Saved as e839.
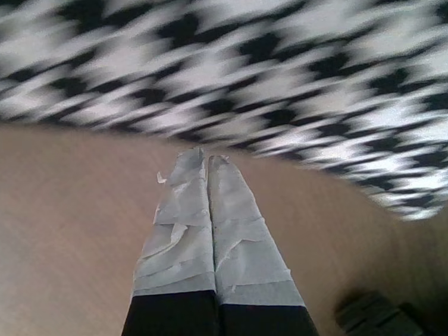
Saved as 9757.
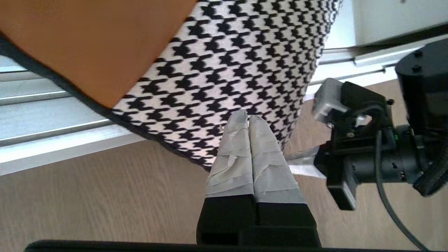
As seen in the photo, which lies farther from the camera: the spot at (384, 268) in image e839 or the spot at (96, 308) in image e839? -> the spot at (384, 268) in image e839
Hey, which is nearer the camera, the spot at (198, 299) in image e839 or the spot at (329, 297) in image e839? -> the spot at (198, 299) in image e839
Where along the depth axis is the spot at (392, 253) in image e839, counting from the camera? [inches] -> 15.7 inches
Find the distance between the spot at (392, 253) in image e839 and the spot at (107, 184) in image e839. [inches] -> 11.3 inches
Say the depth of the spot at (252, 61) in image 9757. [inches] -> 9.4 inches
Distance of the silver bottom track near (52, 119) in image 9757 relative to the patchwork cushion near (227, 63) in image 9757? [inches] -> 8.0 inches
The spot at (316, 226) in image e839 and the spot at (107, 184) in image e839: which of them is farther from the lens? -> the spot at (316, 226) in image e839
